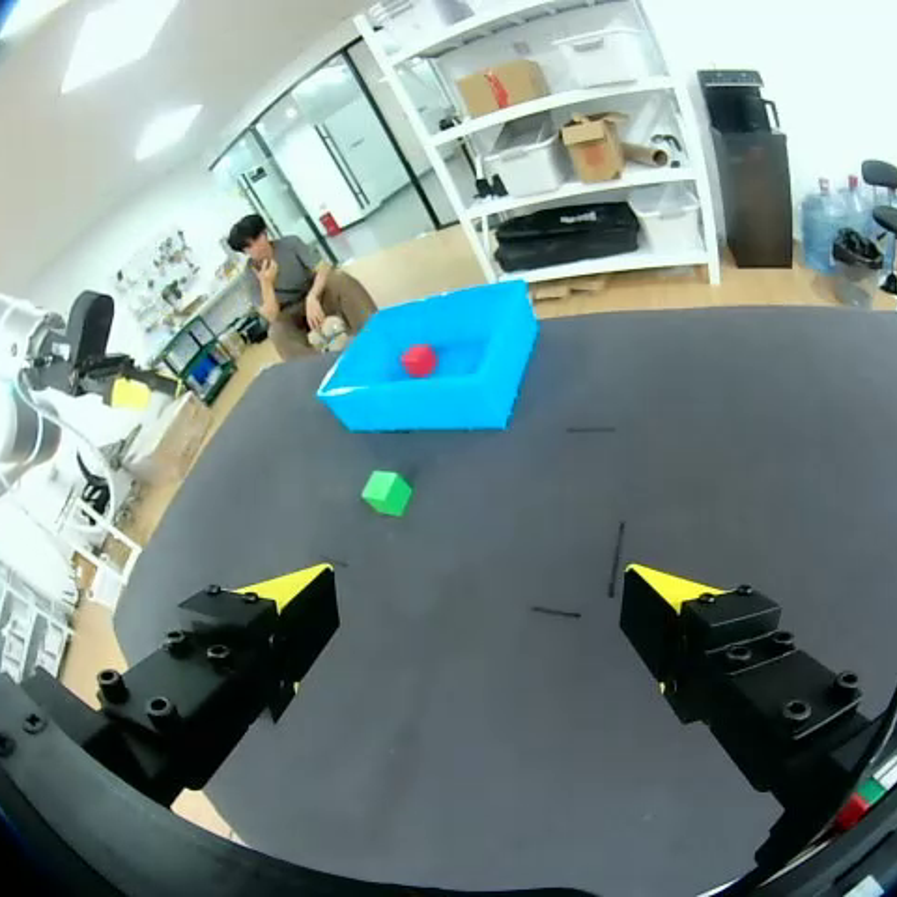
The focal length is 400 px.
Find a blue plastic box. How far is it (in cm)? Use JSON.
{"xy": [469, 322], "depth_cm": 48.6}
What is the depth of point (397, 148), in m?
2.842
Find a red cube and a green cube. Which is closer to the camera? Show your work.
Red cube: at (421, 359), depth ≈ 47.4 cm
Green cube: at (387, 490), depth ≈ 35.1 cm
Depths: 35.1 < 47.4
Closer: green cube
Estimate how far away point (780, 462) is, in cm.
25.0
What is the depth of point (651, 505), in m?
0.278
